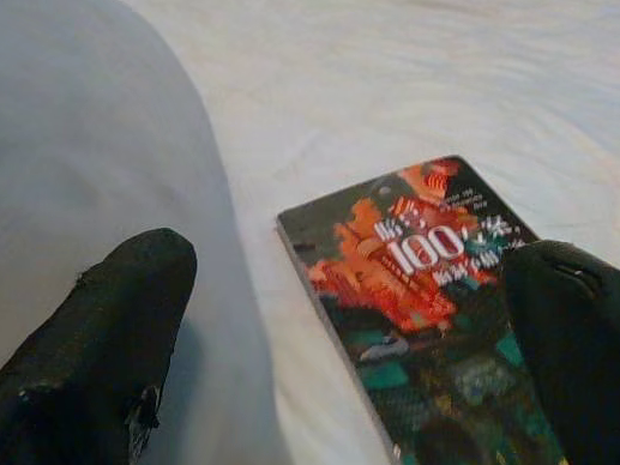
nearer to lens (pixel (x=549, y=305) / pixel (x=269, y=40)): pixel (x=549, y=305)
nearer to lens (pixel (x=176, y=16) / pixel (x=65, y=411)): pixel (x=65, y=411)
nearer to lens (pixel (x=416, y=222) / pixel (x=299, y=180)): pixel (x=416, y=222)
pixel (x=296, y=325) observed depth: 29 cm
